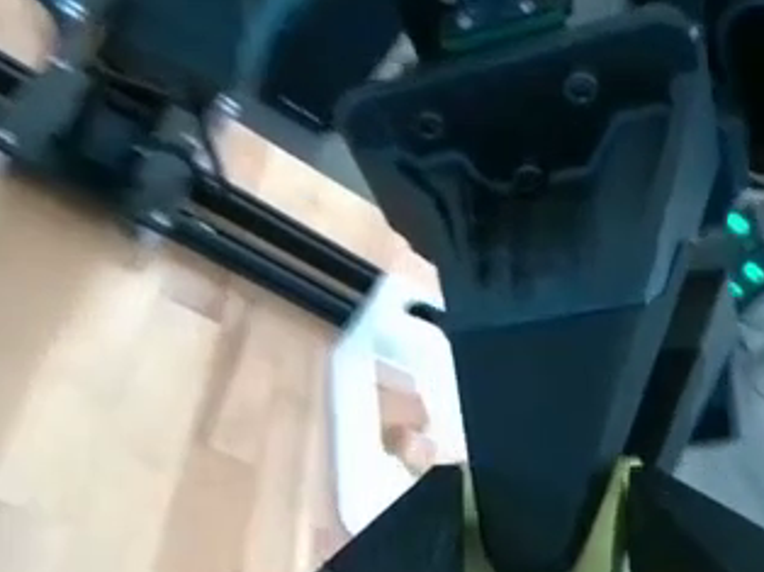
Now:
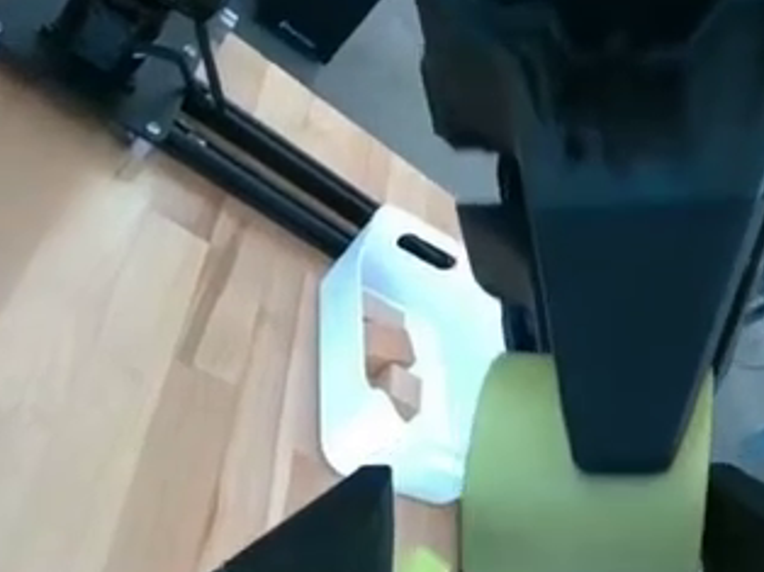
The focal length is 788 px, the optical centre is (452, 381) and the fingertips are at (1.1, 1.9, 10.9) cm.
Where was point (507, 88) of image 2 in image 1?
[430, 223]
